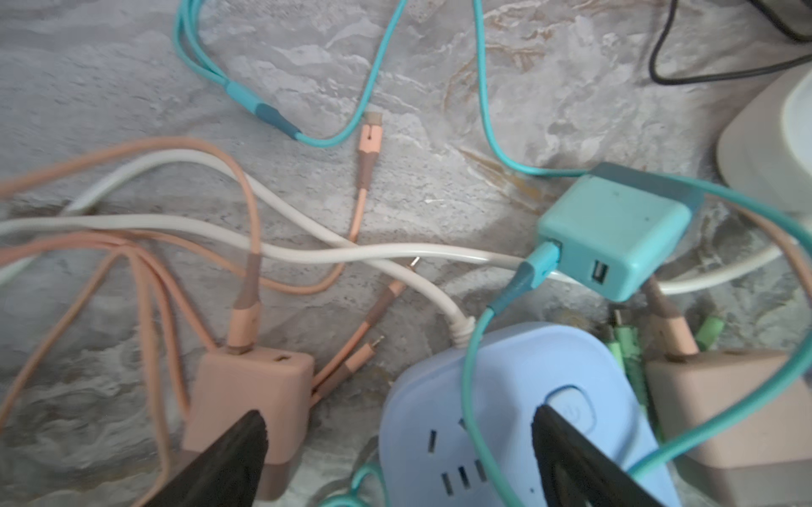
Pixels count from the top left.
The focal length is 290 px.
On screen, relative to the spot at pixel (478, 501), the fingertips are higher.
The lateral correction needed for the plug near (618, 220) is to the right.
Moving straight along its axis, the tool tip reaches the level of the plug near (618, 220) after 4 centimeters.
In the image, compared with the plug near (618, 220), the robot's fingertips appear lower.
